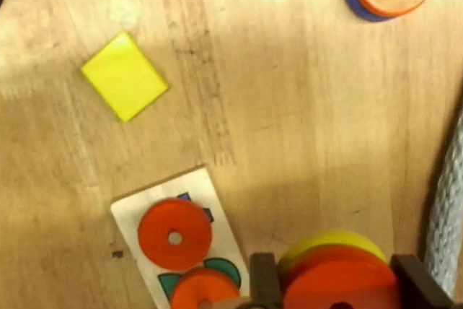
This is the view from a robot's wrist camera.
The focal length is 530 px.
After a left-right mirror of this image, would the yellow circle sit in the left or right half?
A. left B. right
A.
Which side of the yellow circle, left or right from the camera's view, is farther from the yellow block @ <125, 78> for a hand to reach in?
A. right B. left
A.
If a torch held at the camera lights two identical objects, which ends up lit more weakly, the yellow block @ <125, 78> or the yellow circle?
A. the yellow block B. the yellow circle
A.
If the photo were rotated 90 degrees clockwise, which would be further right: the yellow circle or the yellow block @ <125, 78>?
A. the yellow block B. the yellow circle
A.
For the yellow block @ <125, 78> to be kept by the crop, which half of the frame should be trimmed off, right or left?
A. right B. left
A.
